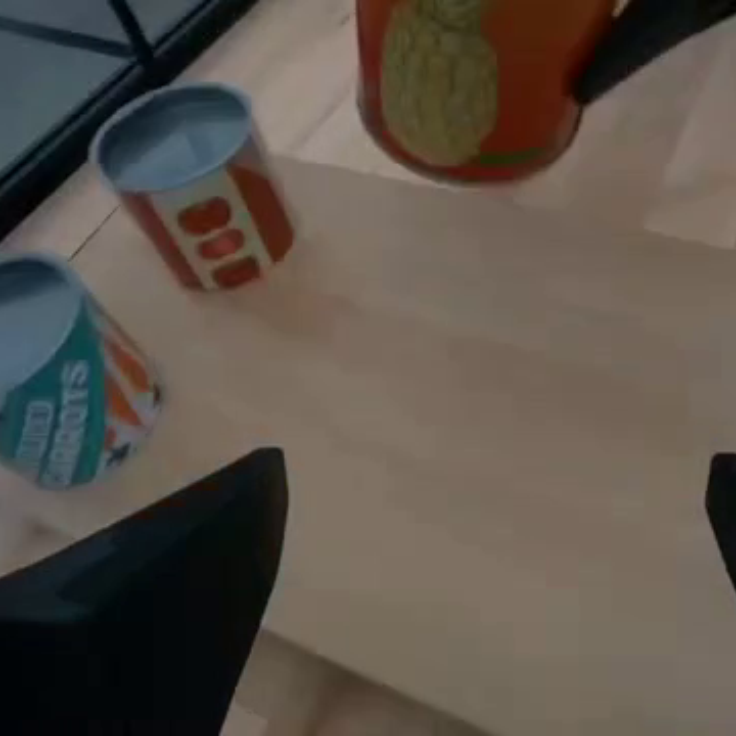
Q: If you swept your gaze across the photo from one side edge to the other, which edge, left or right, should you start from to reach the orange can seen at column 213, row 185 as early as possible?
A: left
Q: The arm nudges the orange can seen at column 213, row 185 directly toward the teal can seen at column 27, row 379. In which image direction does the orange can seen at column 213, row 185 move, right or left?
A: left
